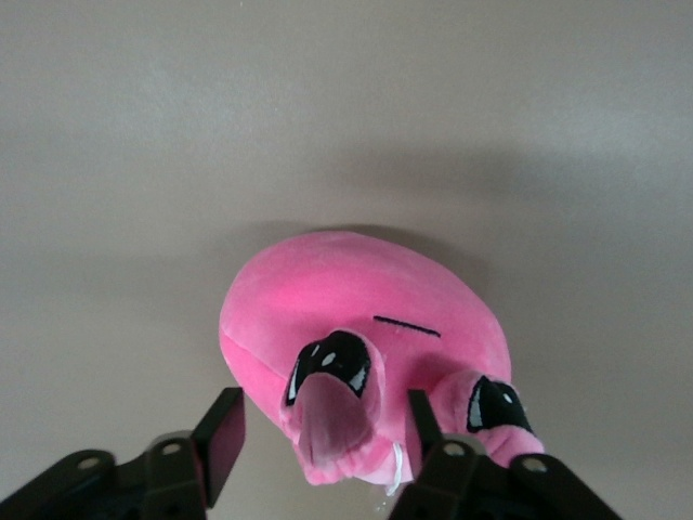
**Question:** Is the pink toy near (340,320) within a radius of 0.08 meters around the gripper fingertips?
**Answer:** yes

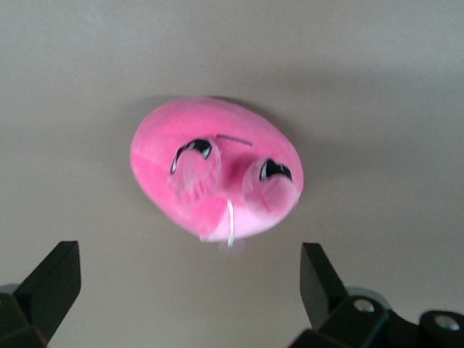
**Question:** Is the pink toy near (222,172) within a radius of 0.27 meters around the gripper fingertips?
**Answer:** yes

